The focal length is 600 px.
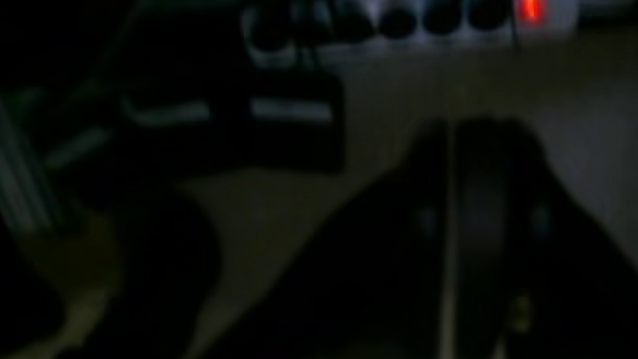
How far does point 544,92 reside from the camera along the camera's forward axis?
1.764ft

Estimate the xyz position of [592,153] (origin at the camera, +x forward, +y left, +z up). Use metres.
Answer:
(0.537, -0.264, 0.026)

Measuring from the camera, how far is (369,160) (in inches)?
24.84

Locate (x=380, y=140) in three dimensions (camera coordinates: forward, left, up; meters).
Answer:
(0.616, -0.065, 0.040)

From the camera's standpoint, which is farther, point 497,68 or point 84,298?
point 84,298

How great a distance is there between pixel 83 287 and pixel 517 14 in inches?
23.11

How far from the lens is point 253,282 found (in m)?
0.723

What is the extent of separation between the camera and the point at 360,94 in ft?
2.000

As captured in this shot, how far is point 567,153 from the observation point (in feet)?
1.788

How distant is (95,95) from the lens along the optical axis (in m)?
0.691

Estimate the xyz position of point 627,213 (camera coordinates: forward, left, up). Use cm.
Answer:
(53.9, -30.4, -3.3)

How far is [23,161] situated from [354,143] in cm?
34.7

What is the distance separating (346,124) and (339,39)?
11.1 cm

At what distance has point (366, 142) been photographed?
618 millimetres

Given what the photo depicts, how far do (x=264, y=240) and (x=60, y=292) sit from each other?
0.265 meters

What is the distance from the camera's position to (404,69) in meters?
0.585

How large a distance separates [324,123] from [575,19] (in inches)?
10.28

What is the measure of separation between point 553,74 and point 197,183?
1.306ft

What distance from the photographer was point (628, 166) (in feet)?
1.729
